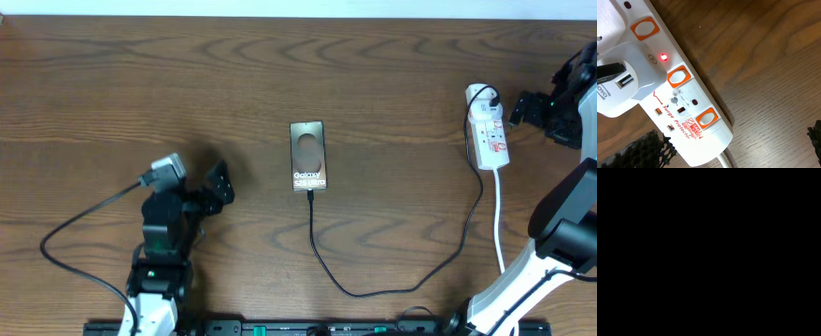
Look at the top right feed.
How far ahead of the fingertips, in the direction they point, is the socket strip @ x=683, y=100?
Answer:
around 0.061 metres
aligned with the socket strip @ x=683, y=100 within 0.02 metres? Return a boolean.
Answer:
false
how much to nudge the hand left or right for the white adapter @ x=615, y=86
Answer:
left by 0.089 metres
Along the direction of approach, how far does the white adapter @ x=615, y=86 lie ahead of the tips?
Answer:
around 0.032 metres
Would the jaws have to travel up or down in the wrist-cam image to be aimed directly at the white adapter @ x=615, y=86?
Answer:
up
